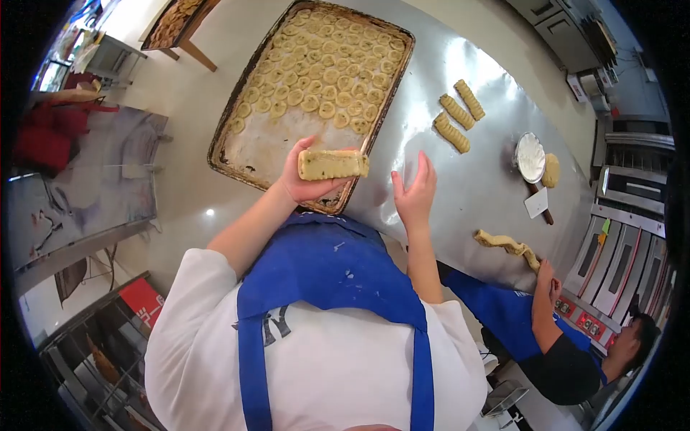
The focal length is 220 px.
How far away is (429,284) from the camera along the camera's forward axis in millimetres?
413

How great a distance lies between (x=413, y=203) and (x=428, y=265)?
0.438 ft

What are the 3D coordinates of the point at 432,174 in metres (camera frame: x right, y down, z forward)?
(0.181, -0.080, 0.428)

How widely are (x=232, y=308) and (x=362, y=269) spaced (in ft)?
0.54

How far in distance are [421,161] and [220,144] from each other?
51.5 centimetres

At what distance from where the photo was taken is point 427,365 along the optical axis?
0.18m

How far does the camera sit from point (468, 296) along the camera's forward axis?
0.69 metres

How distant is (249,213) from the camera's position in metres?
0.36

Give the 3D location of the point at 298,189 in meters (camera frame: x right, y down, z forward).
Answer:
(-0.085, -0.044, 0.394)

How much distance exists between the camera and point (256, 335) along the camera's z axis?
0.17m

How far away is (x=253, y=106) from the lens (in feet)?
1.70

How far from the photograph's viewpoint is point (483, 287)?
661mm

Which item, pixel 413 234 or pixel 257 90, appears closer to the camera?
pixel 413 234

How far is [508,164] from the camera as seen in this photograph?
2.111 feet

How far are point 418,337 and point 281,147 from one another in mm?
525

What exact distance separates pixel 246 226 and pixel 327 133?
33.1 cm

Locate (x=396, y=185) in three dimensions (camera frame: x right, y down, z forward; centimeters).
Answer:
(10.4, -5.5, 43.3)

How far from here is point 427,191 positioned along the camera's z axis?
0.41 m

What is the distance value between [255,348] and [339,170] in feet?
1.04
